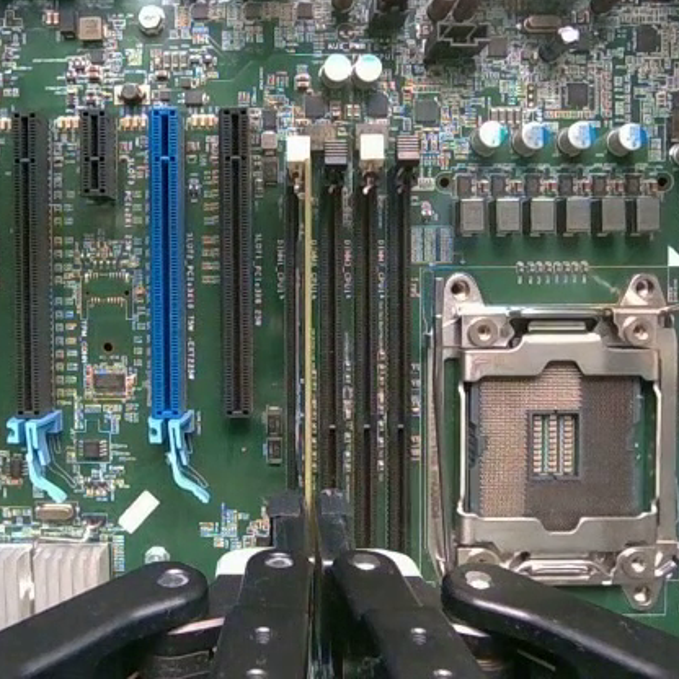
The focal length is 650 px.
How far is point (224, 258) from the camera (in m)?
0.19
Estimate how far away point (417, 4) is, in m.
0.20
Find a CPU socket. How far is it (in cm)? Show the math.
Pixel: (560, 394)
Edge pixels: (428, 442), (678, 442)
Apparent size = 678 − 428 = 250 px
True size ≈ 7.7 cm
Depth = focal length × true size / apparent size = 650 × 7.7 / 250 = 20.0 cm
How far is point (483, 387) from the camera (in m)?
0.19
